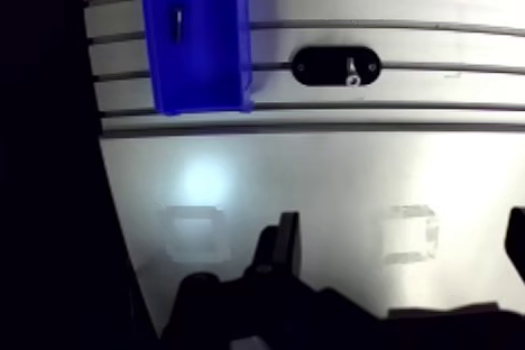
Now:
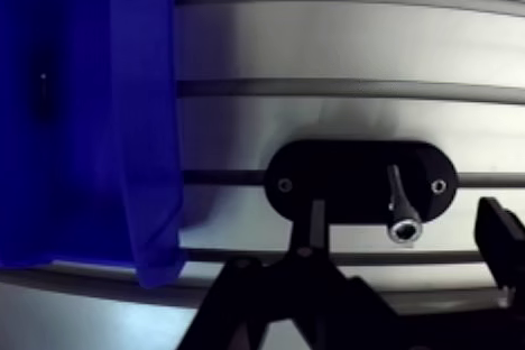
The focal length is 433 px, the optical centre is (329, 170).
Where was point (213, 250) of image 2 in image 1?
[267, 103]
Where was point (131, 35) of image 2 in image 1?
[241, 5]
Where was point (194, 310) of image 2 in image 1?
[257, 134]
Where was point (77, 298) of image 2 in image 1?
[188, 139]
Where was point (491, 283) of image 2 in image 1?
[408, 120]
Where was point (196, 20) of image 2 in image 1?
out of view
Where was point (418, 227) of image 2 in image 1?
[359, 80]
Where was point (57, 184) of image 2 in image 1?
[182, 75]
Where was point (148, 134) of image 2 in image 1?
[245, 45]
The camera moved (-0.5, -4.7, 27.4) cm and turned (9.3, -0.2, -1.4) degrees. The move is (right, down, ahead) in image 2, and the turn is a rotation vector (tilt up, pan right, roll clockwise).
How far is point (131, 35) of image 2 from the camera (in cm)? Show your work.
Same point in image 1: (241, 5)
Lens distortion: too large to triangulate
Depth by eye ~ 15.3 cm
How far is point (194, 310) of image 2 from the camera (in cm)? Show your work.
Same point in image 1: (257, 134)
Lens distortion: too large to triangulate
Depth by eye ~ 24.8 cm
